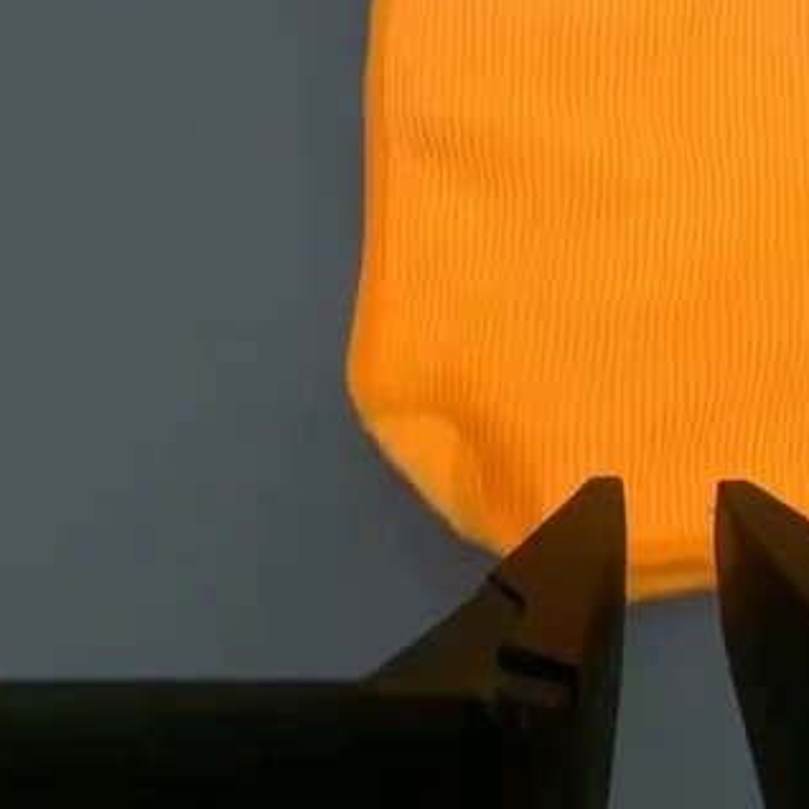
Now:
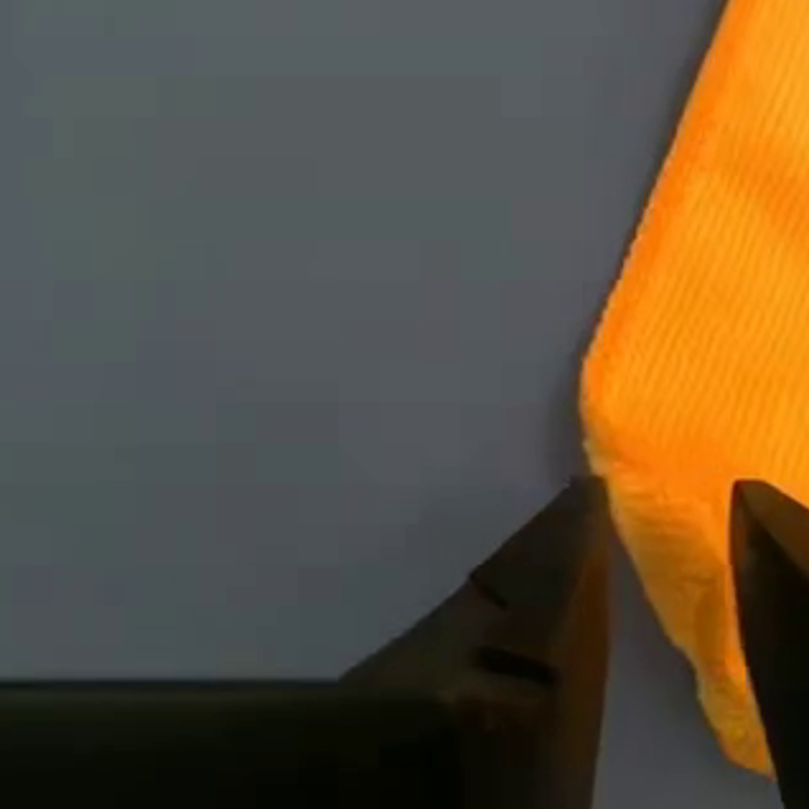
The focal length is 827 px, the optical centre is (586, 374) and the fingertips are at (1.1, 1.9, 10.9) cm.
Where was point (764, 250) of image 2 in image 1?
[466, 208]
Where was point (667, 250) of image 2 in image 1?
[395, 239]
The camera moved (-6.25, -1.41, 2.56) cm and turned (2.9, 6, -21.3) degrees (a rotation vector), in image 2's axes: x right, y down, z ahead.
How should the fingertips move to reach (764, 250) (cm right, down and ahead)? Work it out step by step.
Match in image 1: (466, 208)
Lens distortion: small
Without the rotation = (466, 208) rotated by (-2.9, -6, 21.3) degrees = (442, 200)
Shift in x = 442 − 764 = -322 px
Pixels from centre = 442 − 586 = -144 px
Depth = (focal length × move right − pixels from centre × move ahead) / shift = (827 × (-6.25) − (-144) × 2.56) / (-322) = (-5168.75 − (-368.64)) / (-322) = -4800.11 / (-322) = 14.9 cm
Right of the camera = (x − centre x) × depth / focal length = (764 − 586) × 14.9 / 827 = 3.2 cm
Down from the camera = (y − centre y) × depth / focal length = (250 − 374) × 14.9 / 827 = -2.2 cm
From the fingertips = (right, down, depth) − fingertips = (3.2, -2.2, 14.9) − (1.1, 1.9, 10.9) = (2.1, -4.1, 4.0) cm
Between the fingers? no
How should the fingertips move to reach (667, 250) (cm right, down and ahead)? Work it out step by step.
Match in image 1: (395, 239)
Lens distortion: small
Without the rotation = (395, 239) rotated by (-2.9, -6, 21.3) degrees = (362, 201)
Shift in x = 362 − 667 = -305 px
Pixels from centre = 362 − 586 = -224 px
Depth = (focal length × move right − pixels from centre × move ahead) / shift = (827 × (-6.25) − (-224) × 2.56) / (-305) = (-5168.75 − (-573.44)) / (-305) = -4595.31 / (-305) = 15.1 cm
Right of the camera = (x − centre x) × depth / focal length = (667 − 586) × 15.1 / 827 = 1.5 cm
Down from the camera = (y − centre y) × depth / focal length = (250 − 374) × 15.1 / 827 = -2.3 cm
From the fingertips = (right, down, depth) − fingertips = (1.5, -2.3, 15.1) − (1.1, 1.9, 10.9) = (0.4, -4.2, 4.2) cm
Between the fingers? no
